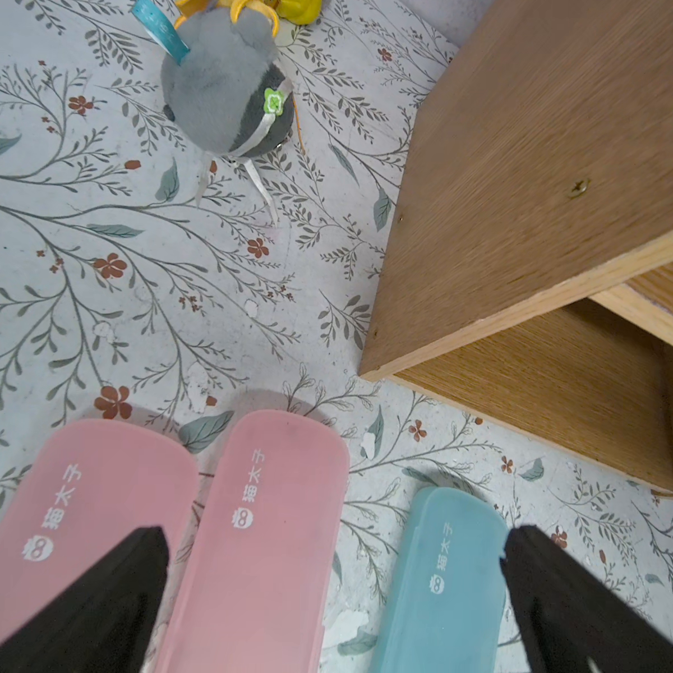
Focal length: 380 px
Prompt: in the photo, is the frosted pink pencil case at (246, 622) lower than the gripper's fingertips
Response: Yep.

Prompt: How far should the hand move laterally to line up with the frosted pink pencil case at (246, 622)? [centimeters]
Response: Estimate: 4.9 centimeters to the left.

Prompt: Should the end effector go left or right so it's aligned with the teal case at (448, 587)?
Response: For the teal case at (448, 587), it's right.

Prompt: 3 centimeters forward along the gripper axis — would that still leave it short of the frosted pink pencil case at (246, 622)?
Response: Yep

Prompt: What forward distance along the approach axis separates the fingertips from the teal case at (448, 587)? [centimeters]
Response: Looks like 8.3 centimeters.

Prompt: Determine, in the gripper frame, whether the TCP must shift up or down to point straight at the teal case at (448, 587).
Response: Shift down.

